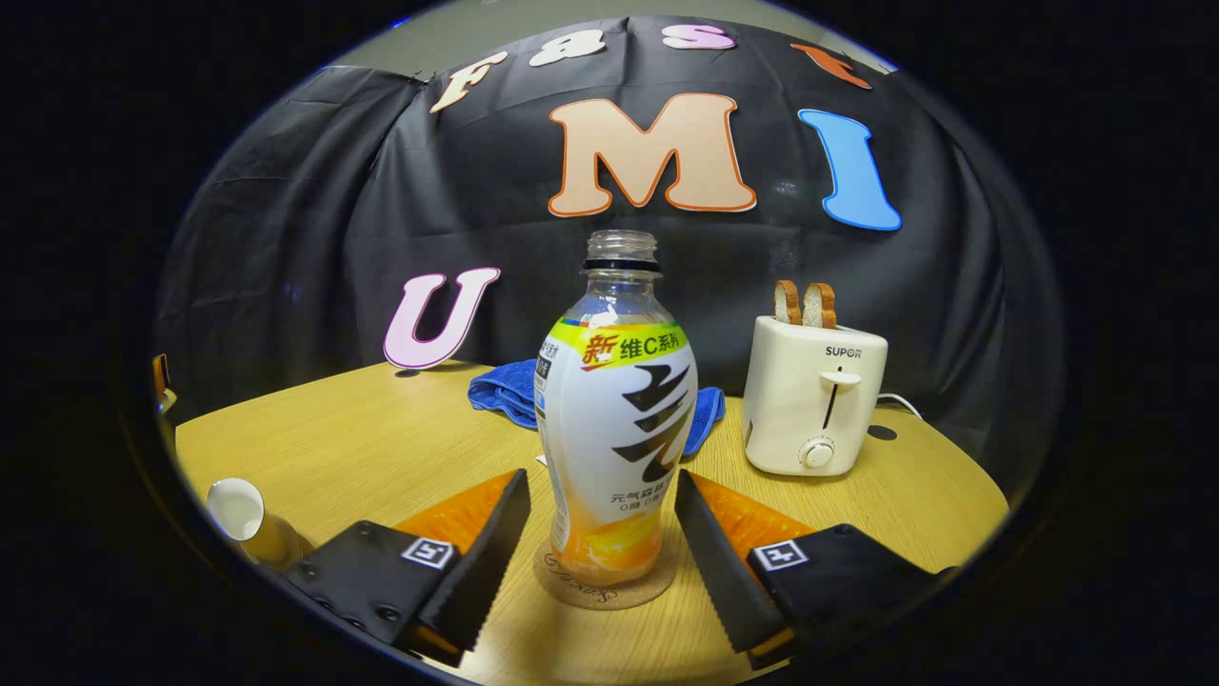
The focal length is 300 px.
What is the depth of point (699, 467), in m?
0.297
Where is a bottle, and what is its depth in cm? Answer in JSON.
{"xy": [615, 379], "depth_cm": 9.1}
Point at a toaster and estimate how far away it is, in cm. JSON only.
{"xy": [814, 365], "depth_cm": 21.9}
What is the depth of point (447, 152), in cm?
54.6
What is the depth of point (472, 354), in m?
0.650
